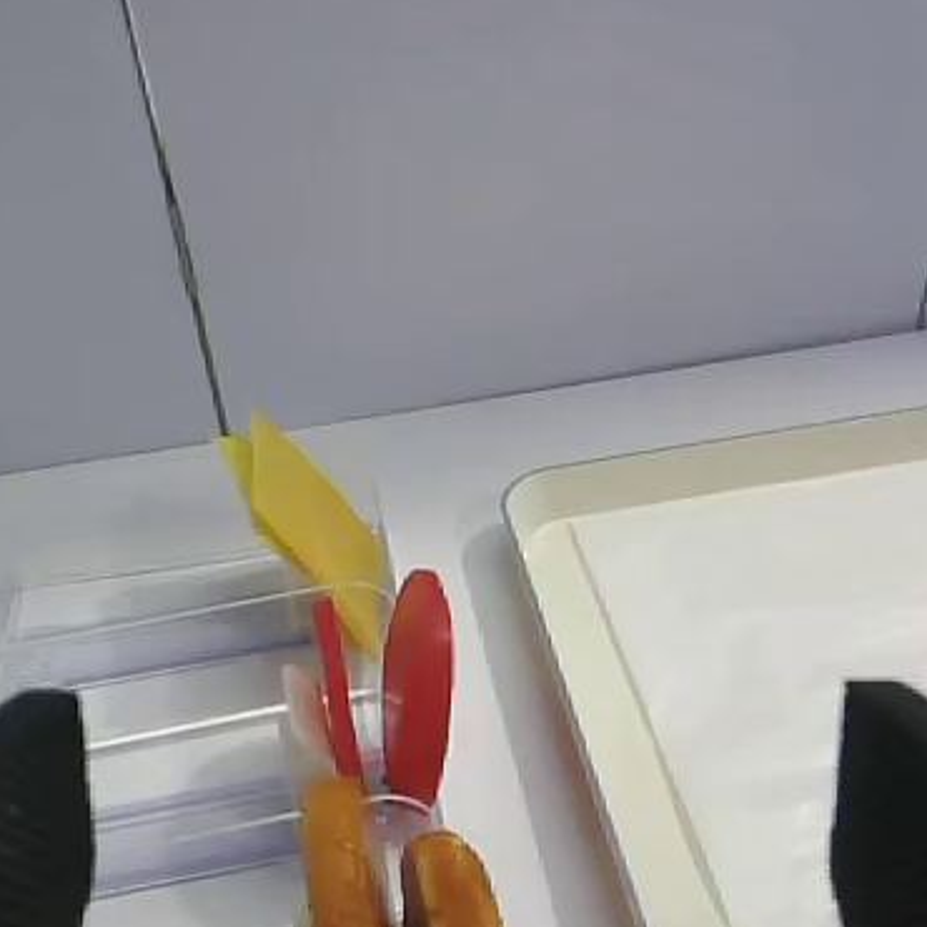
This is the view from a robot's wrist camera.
Horizontally, is the gripper to the left or right of the tomato slices at 389,682 in the frame?
Right.
Is advancing the gripper 650mm too little to take its fingertips up to the tomato slices at 389,682? Write 1 for yes and 0 for no.
0
